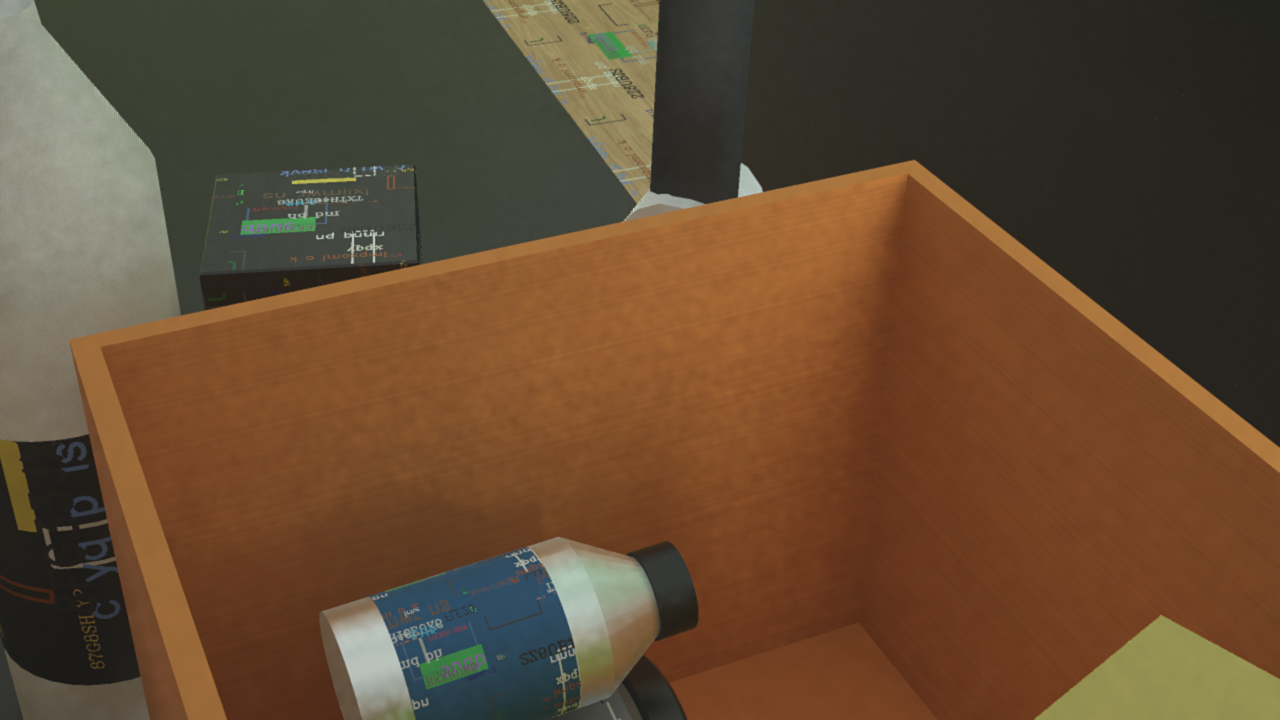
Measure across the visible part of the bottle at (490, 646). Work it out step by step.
Physical size ≈ 11.6 cm
Endpoints: (337, 695), (692, 584)
Size in pixels = √((692 - 337)² + (695 - 584)²) = 372 px
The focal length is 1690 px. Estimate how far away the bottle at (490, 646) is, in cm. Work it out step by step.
Depth = focal length · physical size / size in pixels = 1690 · 11.6 / 372 = 52.7 cm
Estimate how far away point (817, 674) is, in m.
0.703
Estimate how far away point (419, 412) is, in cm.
57.2
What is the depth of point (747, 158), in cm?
174.9
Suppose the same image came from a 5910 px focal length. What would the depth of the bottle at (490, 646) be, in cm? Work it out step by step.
Depth = focal length · physical size / size in pixels = 5910 · 11.6 / 372 = 184.3 cm
